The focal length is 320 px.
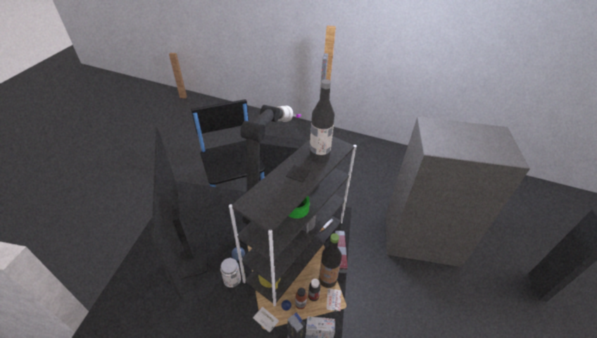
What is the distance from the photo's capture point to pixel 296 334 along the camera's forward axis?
102.5 cm

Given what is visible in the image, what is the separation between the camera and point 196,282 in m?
1.308

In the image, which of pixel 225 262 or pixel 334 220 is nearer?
pixel 225 262

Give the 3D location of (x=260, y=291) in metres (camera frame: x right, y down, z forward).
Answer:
(-0.154, 0.492, 1.270)

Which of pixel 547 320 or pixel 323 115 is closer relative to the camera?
pixel 323 115

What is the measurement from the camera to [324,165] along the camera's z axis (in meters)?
1.141

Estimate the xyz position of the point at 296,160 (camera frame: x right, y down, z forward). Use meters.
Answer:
(-0.006, -0.030, 1.157)

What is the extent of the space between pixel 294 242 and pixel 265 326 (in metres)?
0.323

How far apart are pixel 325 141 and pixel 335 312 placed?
2.182 ft

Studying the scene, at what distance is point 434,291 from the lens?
2240 mm

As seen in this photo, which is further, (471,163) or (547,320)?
(547,320)

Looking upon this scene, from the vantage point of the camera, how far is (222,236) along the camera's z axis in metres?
1.477

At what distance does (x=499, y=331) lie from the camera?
2.048 meters

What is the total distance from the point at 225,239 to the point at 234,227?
17.52 inches

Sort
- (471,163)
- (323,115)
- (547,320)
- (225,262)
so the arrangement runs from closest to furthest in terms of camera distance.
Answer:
(323,115)
(225,262)
(471,163)
(547,320)

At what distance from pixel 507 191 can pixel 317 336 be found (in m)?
1.456

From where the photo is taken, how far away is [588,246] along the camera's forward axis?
1.847 metres

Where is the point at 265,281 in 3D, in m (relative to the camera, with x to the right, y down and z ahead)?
(-0.129, 0.443, 1.254)

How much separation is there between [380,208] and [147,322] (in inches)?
81.78

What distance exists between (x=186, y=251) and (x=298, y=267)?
1.564ft

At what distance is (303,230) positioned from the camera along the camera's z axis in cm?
130.7

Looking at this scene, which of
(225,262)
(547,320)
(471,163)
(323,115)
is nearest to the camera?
(323,115)

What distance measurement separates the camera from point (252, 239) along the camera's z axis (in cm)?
108.4
